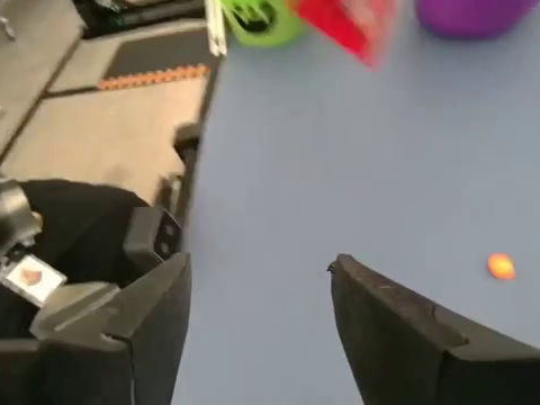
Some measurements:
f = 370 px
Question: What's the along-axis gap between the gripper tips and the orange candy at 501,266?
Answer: 0.128 m

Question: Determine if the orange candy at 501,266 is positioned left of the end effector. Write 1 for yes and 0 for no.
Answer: 0

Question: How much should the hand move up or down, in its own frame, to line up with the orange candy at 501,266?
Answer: down by 0.075 m

